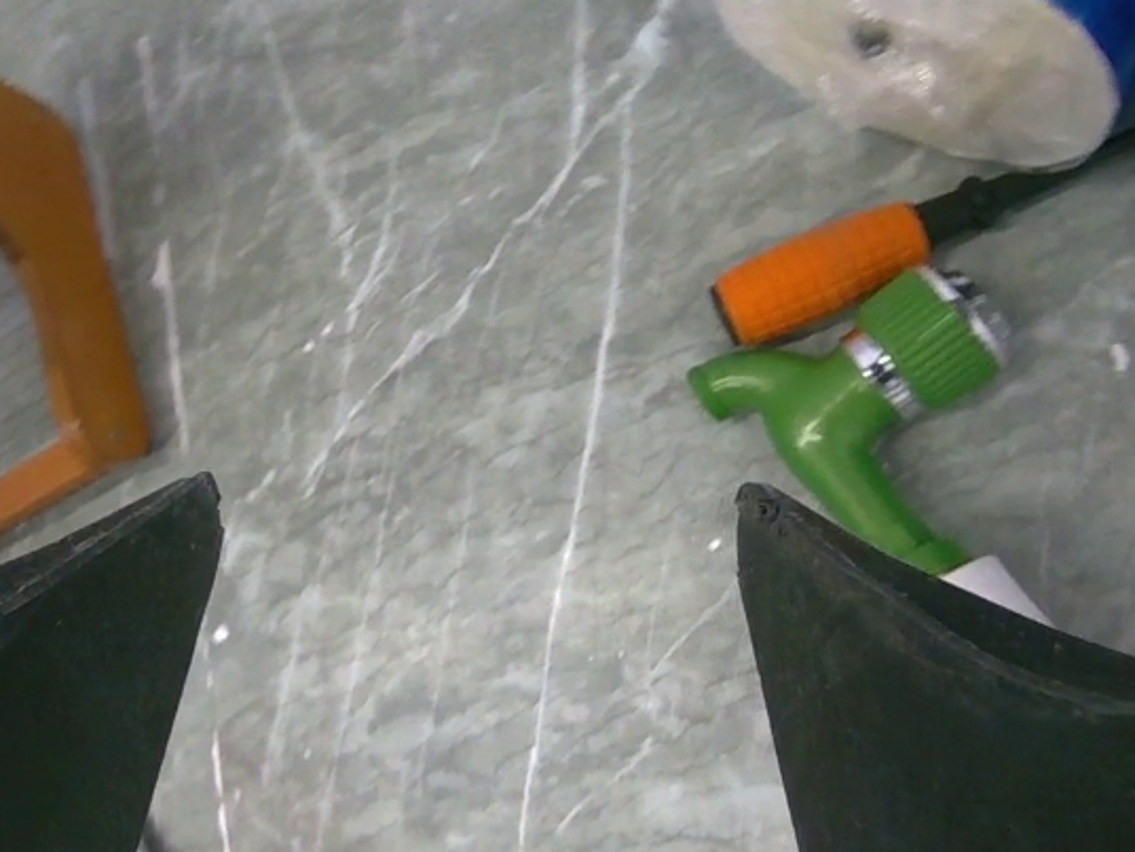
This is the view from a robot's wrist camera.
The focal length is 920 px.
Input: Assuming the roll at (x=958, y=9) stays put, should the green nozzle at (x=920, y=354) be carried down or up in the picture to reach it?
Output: up
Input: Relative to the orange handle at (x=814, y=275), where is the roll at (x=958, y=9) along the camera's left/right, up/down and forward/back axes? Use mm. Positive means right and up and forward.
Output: 10, 52, -70
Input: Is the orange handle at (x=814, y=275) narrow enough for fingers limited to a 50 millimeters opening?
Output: yes
